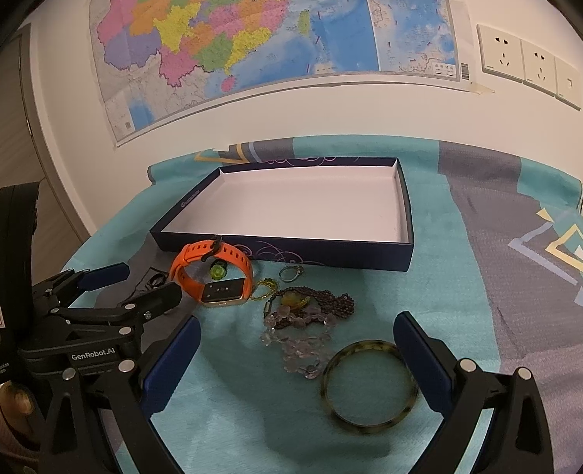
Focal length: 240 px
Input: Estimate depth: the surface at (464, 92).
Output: 250 millimeters from the camera.
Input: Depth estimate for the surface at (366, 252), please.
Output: Close to 184 millimeters.
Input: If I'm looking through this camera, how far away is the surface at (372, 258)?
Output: Somewhere near 187 millimeters.
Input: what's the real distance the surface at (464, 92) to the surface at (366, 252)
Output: It's about 336 millimeters.
